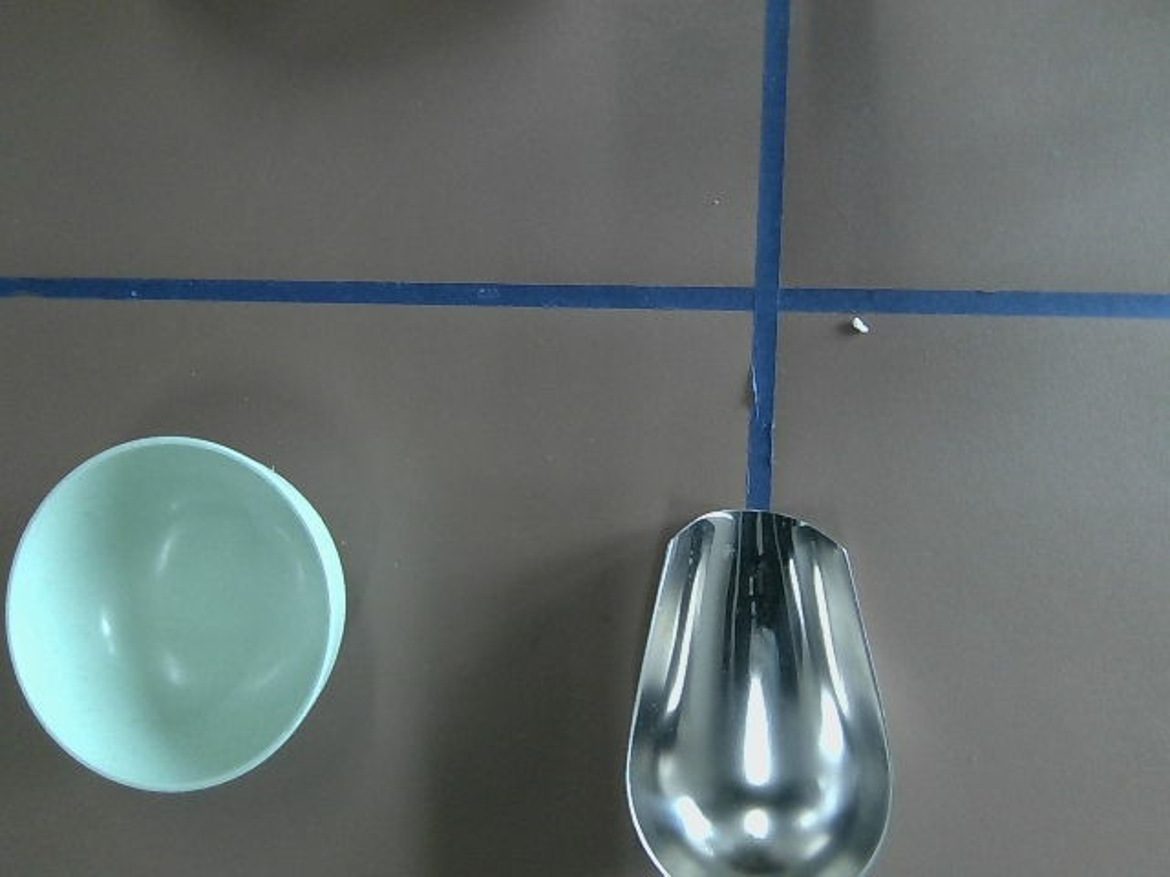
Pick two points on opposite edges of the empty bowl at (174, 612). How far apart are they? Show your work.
Physical size ≈ 13.7 cm
Opposite edges: (93, 771), (249, 459)
Size in the image = √((249 − 93)² + (771 − 459)²) = 349 px
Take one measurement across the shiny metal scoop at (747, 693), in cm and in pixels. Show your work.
Physical size ≈ 9.2 cm
Opposite edges: (637, 693), (878, 693)
Size in the image = 878 − 637 = 241 px
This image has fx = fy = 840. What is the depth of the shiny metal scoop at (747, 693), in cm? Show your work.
Depth = focal length × physical size / size in the image = 840 × 9.2 / 241 = 32.1 cm
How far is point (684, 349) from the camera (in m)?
0.359
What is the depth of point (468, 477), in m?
0.368
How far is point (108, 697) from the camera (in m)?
0.360
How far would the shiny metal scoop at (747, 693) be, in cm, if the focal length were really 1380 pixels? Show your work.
Depth = focal length × physical size / size in the image = 1380 × 9.2 / 241 = 52.7 cm
